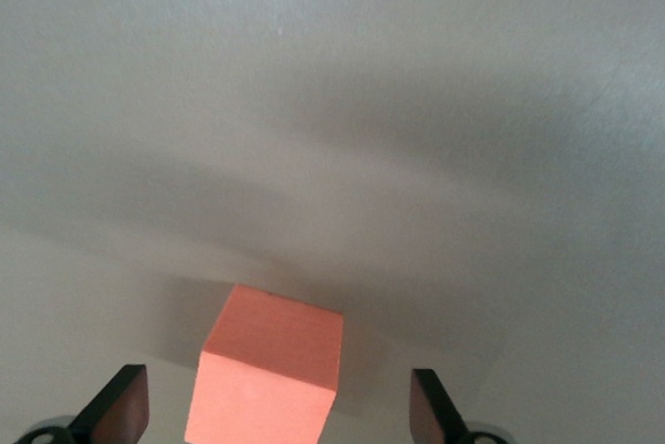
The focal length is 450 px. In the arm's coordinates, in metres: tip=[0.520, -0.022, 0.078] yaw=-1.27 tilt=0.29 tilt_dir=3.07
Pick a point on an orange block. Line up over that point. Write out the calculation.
Orange block: pixel (270, 360)
Where the gripper would land: (304, 281)
Offset right in the image ≈ -0.010 m
Offset up in the image ≈ -0.014 m
Image right, in the arm's axes = (cos(yaw), sin(yaw)) = (cos(-1.27), sin(-1.27)) = (0.296, -0.955)
Image up, in the arm's axes = (-sin(yaw), cos(yaw)) = (0.955, 0.296)
Move = offset right × image right + offset up × image up = -0.010 × (0.296, -0.955) + (-0.014) × (0.955, 0.296) = (-0.016, 0.005) m
New position = tip + move = (0.520, -0.022) + (-0.016, 0.005) = (0.504, -0.017) m
Length of the move = √((-0.016)² + 0.005²) = 0.017 m
Lined up before the move (within 0.02 m)? 0.017 < 0.02, so yes
